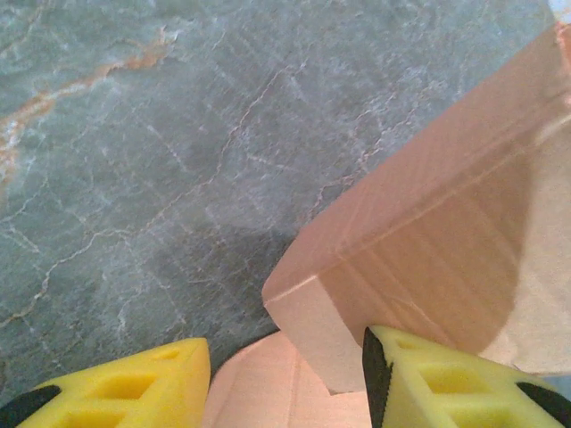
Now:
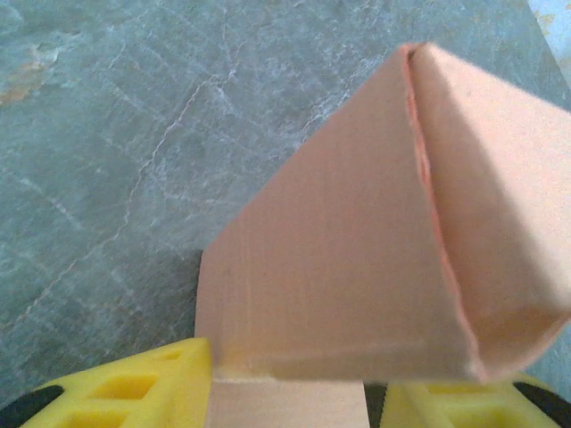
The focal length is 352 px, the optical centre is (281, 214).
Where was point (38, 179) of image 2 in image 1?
[159, 128]
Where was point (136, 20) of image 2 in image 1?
[233, 15]
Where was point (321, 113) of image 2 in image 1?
[371, 109]
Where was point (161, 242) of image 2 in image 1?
[242, 192]
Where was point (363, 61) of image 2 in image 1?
[409, 70]
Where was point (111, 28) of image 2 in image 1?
[215, 19]
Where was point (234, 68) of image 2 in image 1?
[304, 62]
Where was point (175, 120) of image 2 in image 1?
[258, 98]
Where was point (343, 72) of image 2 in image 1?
[391, 77]
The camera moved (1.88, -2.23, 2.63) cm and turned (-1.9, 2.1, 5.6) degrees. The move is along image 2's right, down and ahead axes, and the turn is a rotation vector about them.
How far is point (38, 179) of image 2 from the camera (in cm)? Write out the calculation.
In image 1: (159, 128)
Lens distortion: small
With the camera's turn undone = (159, 128) rotated by (1.9, -2.1, -5.6) degrees = (135, 128)
Shift in x = 135 − 38 = 97 px
Pixels from centre = 135 − 281 = -146 px
Depth = (focal length × move right − pixels from centre × move ahead) / shift = (352 × 1.88 − (-146) × 2.63) / 97 = (661.76 − (-383.98)) / 97 = 1045.74 / 97 = 10.8 cm
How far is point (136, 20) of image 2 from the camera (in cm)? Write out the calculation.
In image 1: (233, 15)
Lens distortion: small
With the camera's turn undone = (233, 15) rotated by (1.9, -2.1, -5.6) degrees = (198, 4)
Shift in x = 198 − 136 = 62 px
Pixels from centre = 198 − 281 = -83 px
Depth = (focal length × move right − pixels from centre × move ahead) / shift = (352 × 1.88 − (-83) × 2.63) / 62 = (661.76 − (-218.29)) / 62 = 880.05 / 62 = 14.2 cm
